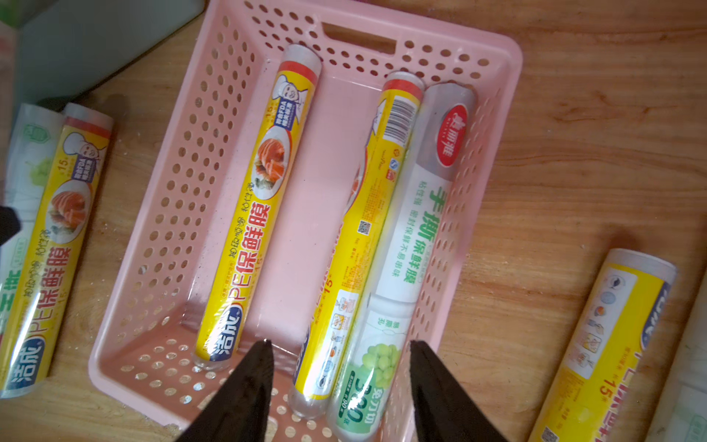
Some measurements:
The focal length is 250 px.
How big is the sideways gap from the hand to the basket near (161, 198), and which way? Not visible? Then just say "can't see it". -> 16.4 cm left.
